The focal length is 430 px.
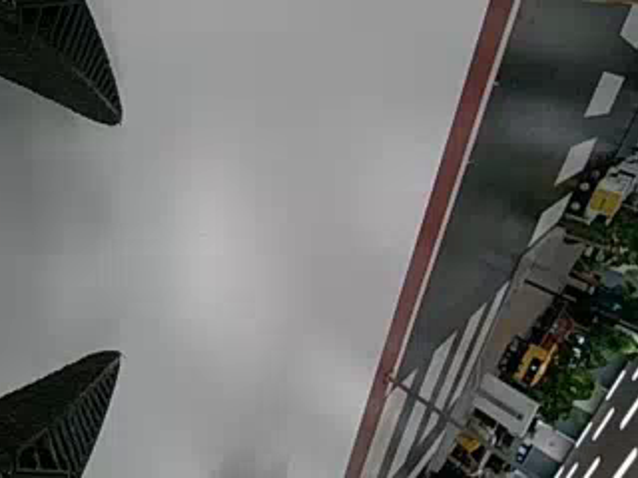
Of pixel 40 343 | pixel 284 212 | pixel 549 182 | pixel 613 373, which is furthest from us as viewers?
pixel 613 373

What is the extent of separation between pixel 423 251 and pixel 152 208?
291.6cm

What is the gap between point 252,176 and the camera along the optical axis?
265 millimetres

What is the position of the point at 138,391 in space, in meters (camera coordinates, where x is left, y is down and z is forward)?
(0.113, 0.096, 0.265)

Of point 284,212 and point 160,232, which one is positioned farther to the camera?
point 284,212

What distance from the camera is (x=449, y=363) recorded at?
16.776ft

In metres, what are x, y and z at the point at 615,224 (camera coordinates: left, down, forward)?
(-5.221, -0.264, 7.866)

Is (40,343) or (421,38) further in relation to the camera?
(421,38)

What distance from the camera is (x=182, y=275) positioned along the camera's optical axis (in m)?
0.254

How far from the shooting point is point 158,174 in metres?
0.213

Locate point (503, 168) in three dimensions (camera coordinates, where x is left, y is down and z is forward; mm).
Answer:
(-1540, -594, 3696)

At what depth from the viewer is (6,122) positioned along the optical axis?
15.3 cm

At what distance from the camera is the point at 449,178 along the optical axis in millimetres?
2833

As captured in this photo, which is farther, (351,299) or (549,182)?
(549,182)

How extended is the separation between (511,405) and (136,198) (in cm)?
783.4

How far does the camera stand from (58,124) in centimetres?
16.7

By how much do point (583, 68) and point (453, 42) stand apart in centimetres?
500.9

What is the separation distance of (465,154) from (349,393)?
102.40 inches

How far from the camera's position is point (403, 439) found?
192.45 inches

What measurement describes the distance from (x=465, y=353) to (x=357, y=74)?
5864 millimetres

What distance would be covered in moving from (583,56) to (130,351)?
5119 mm

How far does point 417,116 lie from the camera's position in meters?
0.398

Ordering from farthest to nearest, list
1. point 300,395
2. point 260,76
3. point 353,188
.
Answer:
point 300,395 → point 353,188 → point 260,76
